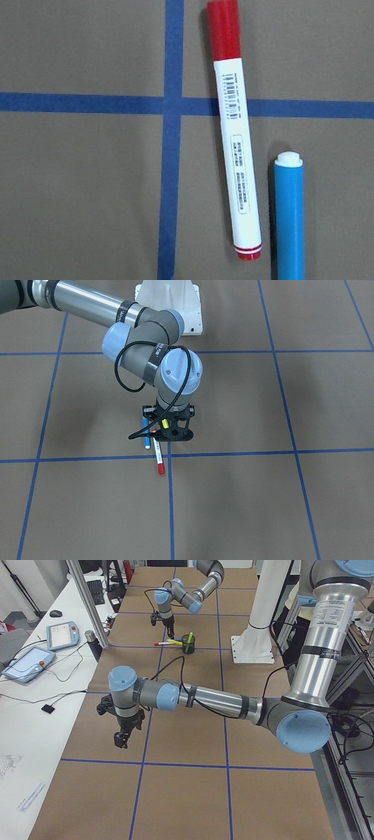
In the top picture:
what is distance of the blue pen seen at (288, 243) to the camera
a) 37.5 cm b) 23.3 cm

b

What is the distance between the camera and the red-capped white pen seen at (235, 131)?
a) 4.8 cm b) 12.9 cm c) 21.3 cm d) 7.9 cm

c

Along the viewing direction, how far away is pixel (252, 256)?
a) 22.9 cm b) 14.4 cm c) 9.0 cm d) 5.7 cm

a

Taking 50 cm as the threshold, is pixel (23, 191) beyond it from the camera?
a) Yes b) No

b

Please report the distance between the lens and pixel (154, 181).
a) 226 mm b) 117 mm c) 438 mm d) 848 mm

a

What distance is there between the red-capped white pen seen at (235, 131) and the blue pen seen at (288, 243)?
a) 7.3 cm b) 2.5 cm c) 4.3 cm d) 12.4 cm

a

